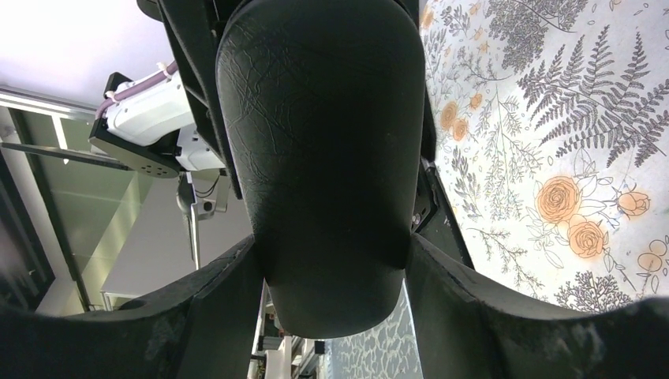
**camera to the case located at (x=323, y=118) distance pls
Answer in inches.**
3.7 inches

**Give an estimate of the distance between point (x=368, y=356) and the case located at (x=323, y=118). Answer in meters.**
0.541 meters

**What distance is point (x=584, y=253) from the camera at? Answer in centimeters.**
24.9 centimeters

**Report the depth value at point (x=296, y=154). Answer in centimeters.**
9.9 centimeters

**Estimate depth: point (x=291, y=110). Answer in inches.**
3.6 inches

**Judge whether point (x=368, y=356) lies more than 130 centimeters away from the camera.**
no

